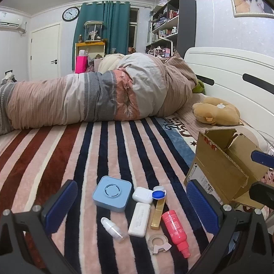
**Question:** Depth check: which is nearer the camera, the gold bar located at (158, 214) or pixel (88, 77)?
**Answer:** The gold bar located at (158, 214).

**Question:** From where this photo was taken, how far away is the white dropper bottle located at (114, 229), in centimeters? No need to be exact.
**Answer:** 20 cm.

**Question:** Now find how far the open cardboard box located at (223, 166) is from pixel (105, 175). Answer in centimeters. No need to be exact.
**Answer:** 28 cm.

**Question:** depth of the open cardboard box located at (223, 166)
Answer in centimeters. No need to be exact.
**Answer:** 20 cm.

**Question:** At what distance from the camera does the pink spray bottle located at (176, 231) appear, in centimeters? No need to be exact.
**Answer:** 20 cm.

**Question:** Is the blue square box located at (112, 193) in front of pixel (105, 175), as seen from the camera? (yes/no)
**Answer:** Yes.

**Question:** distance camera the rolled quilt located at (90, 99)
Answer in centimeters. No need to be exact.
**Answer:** 54 cm.

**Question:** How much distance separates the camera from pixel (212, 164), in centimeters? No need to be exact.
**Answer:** 23 cm.

